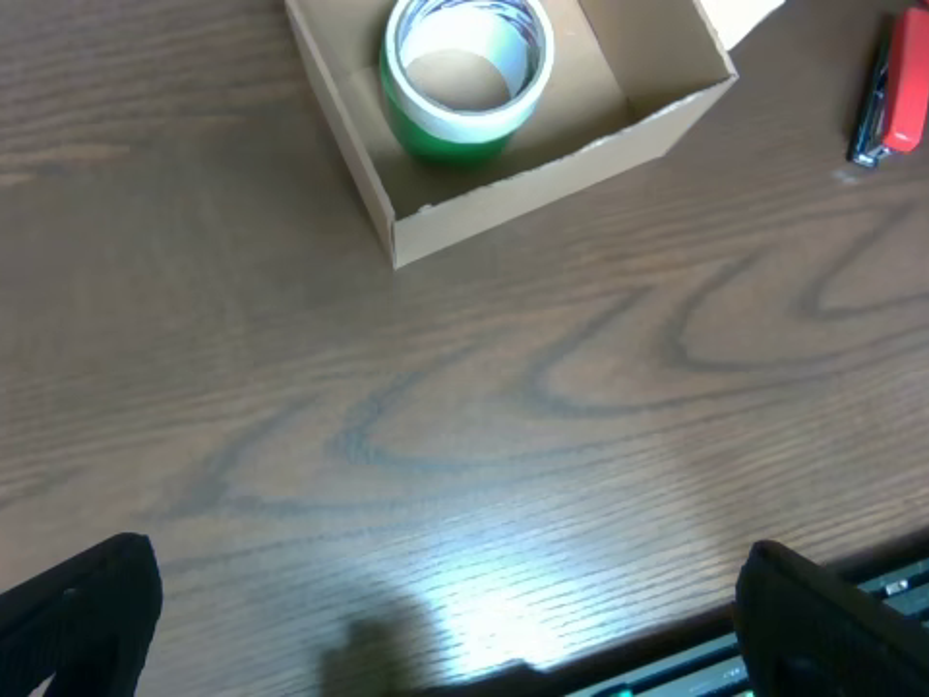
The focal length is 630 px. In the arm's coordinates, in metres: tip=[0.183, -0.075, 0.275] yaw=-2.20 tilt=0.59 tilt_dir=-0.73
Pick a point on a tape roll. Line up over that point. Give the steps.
Tape roll: pixel (498, 30)
Going straight down, the gripper lands at: (409, 468)
Offset right in the image ≈ 0.048 m
Offset up in the image ≈ 0.252 m
Image right, in the arm's axes = (cos(yaw), sin(yaw)) = (cos(-2.20), sin(-2.20)) = (-0.589, -0.808)
Image up, in the arm's axes = (-sin(yaw), cos(yaw)) = (0.808, -0.589)
Move = offset right · image right + offset up · image up = 0.048 · (-0.589, -0.808) + 0.252 · (0.808, -0.589) = (0.175, -0.187) m
Goal = tip + move = (0.183, -0.075) + (0.175, -0.187) = (0.358, -0.262) m
Length of the move = √(0.175² + (-0.187)²) = 0.256 m
Lined up to begin with (within 0.02 m)? 0.256 ≥ 0.02, so no
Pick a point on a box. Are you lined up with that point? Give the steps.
Box: pixel (643, 74)
Going straight down, the gripper lands at: (409, 468)
Offset right in the image ≈ 0.139 m
Offset up in the image ≈ 0.240 m
Image right, in the arm's axes = (cos(yaw), sin(yaw)) = (cos(-2.20), sin(-2.20)) = (-0.589, -0.808)
Image up, in the arm's axes = (-sin(yaw), cos(yaw)) = (0.808, -0.589)
Move = offset right · image right + offset up · image up = 0.139 · (-0.589, -0.808) + 0.240 · (0.808, -0.589) = (0.112, -0.254) m
Goal = tip + move = (0.183, -0.075) + (0.112, -0.254) = (0.295, -0.329) m
Length of the move = √(0.112² + (-0.254)²) = 0.278 m
Lined up (within 0.02 m)? 0.278 ≥ 0.02, so no
